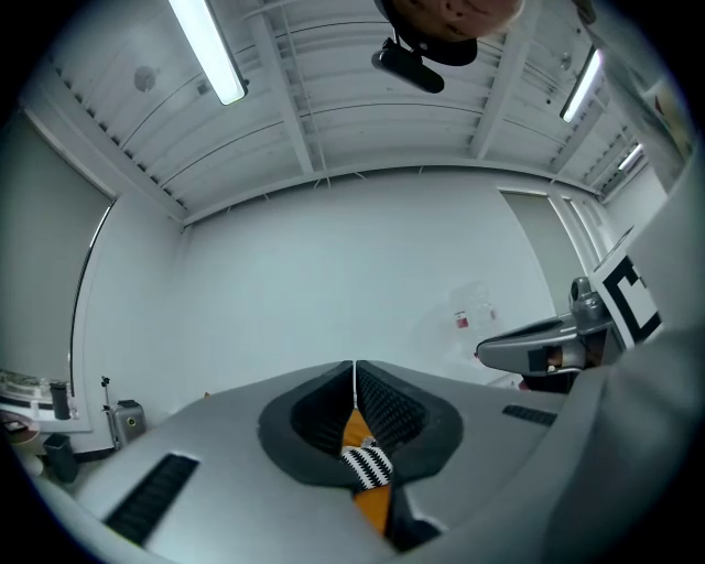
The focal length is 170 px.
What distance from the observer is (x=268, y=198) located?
166.3 cm

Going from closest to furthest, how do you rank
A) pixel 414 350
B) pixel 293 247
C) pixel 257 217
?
pixel 414 350
pixel 293 247
pixel 257 217

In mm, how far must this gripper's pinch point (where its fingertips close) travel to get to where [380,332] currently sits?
1067

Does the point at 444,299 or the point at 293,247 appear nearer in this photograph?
the point at 444,299

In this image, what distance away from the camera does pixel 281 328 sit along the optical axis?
1.186 meters

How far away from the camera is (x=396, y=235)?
1.364 metres

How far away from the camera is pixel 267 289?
4.278 feet

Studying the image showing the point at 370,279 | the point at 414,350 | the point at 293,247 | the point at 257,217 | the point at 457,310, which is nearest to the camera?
the point at 457,310

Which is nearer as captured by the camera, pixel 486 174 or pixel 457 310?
pixel 457 310

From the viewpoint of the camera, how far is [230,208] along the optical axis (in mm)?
1705

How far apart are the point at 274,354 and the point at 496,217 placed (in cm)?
240.5

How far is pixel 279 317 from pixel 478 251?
1.755 meters

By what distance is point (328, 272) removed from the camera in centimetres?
130.6

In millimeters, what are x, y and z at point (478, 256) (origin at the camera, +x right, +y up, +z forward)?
(1080, 221, 1226)

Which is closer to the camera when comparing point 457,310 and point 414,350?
point 457,310

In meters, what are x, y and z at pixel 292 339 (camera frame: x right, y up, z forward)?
(-0.448, -0.431, 1.153)

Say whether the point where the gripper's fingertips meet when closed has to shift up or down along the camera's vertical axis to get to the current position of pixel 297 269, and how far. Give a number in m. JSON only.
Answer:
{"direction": "up", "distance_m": 0.157}

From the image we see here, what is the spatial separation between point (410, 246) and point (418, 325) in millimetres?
639

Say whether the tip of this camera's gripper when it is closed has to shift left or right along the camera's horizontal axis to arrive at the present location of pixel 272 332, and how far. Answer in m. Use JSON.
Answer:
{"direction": "left", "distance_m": 0.628}

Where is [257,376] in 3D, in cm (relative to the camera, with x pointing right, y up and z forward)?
(-73.5, -72.7, 107.3)

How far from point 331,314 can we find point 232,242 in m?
1.326

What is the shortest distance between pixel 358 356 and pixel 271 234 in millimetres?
1348

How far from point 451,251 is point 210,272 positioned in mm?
2312

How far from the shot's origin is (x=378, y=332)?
112.0cm

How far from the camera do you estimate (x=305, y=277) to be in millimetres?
1309

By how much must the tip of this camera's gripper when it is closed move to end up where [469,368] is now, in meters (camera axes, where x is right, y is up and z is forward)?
(0.682, -0.461, 0.689)

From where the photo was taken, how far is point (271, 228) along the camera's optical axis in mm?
1517
